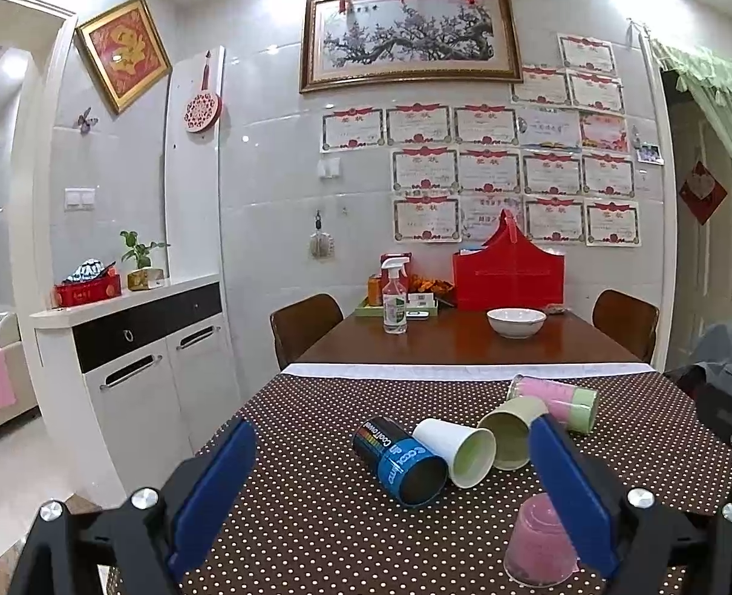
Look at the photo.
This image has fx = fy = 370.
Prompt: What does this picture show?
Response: Two dark gripper arms with blue pads reach over a dotted brown tablecloth with several cups on it, in a room with certificates and a framed picture on the wall.

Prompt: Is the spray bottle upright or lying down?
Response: Upright

Prompt: distance from camera to point (169, 333)? No need to be exact.
Response: 135 centimetres.

Prompt: How far from the white cup near (460, 448) is point (340, 385)? No need to be exact.
Response: 36 centimetres.

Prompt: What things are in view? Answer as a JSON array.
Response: ["cups", "dotted tablecloth", "wooden table", "chairs", "spray bottle", "white bowl", "red box", "certificates", "framed pictures", "cabinet", "potted plant", "curtain", "gripper arms"]

